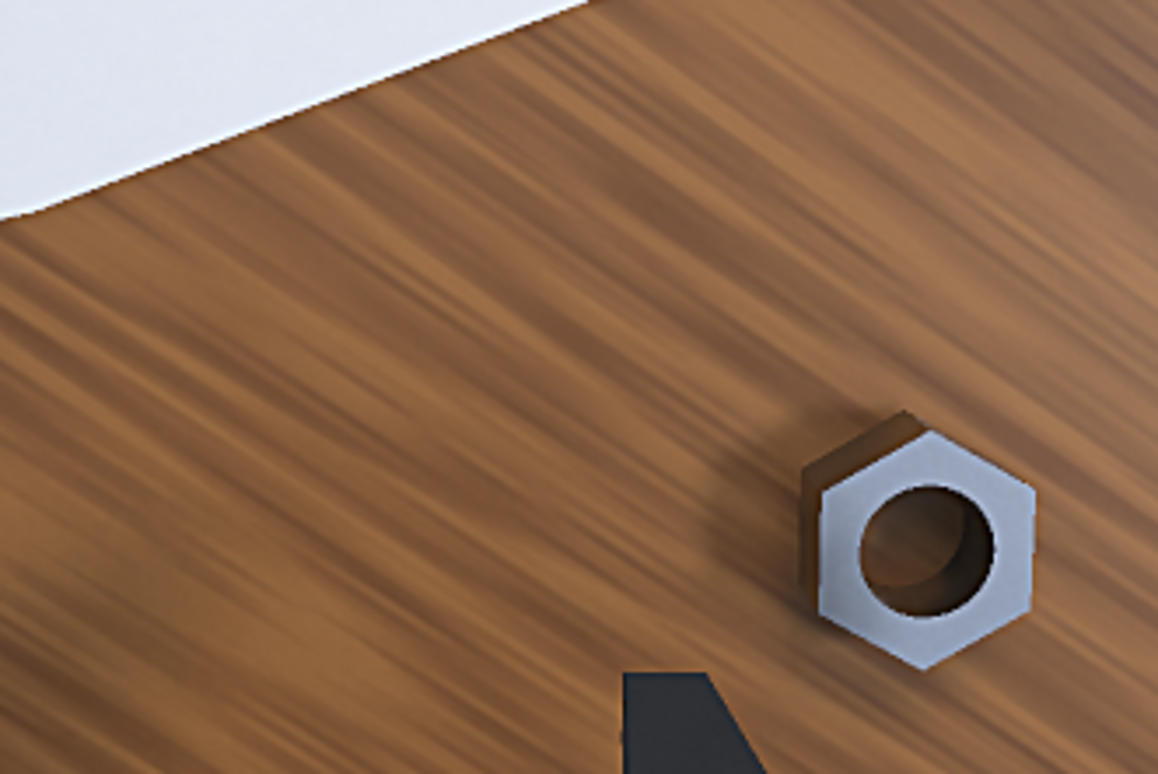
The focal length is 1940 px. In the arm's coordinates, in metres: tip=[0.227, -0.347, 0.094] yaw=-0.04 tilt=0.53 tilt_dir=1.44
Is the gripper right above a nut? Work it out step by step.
Nut: at (949, 593)
Where the gripper would land: (325, 563)
Offset right in the picture ≈ 0.057 m
Offset up in the picture ≈ -0.003 m
Picture right, in the arm's axes = (cos(yaw), sin(yaw)) = (cos(-0.04), sin(-0.04)) = (0.999, -0.040)
Picture up, in the arm's axes = (-sin(yaw), cos(yaw)) = (0.040, 0.999)
Move = offset right * picture right + offset up * picture up = 0.057 * (0.999, -0.040) + (-0.003) * (0.040, 0.999) = (0.057, -0.005) m
Target = tip + move = (0.227, -0.347) + (0.057, -0.005) = (0.284, -0.352) m
Length of the move = sqrt(0.057^2 + (-0.005)^2) = 0.057 m
Lined up (within 0.02 m)? 0.057 >= 0.02, so no
